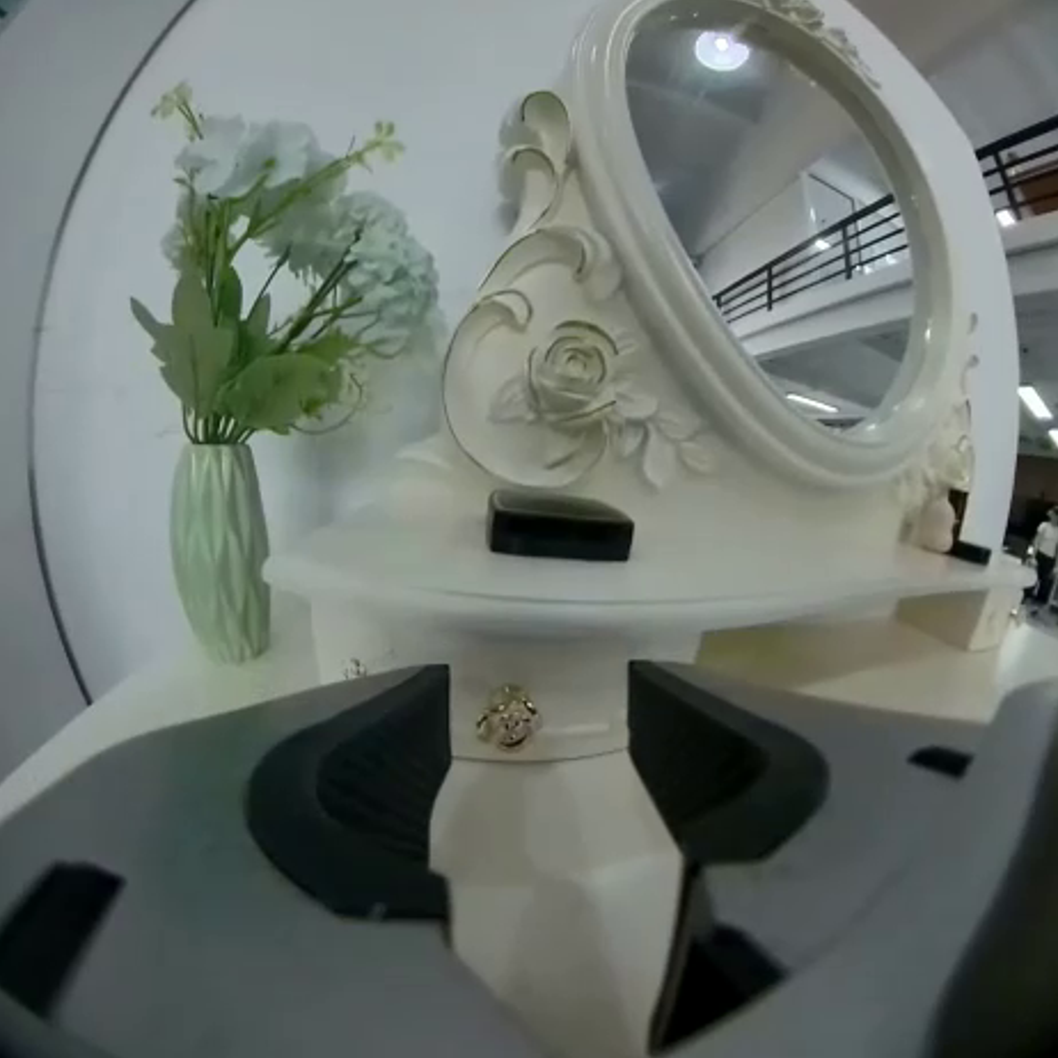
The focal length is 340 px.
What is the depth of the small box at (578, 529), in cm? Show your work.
Real size ≈ 6.4 cm
Endpoints: (489, 521), (633, 534)
Apparent size = √((633 - 489)² + (534 - 521)²) = 145 px
Depth = focal length · real size / apparent size = 340 · 6.4 / 145 = 15.0 cm
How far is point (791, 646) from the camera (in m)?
0.241
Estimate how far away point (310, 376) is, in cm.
14.6
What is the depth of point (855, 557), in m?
0.270
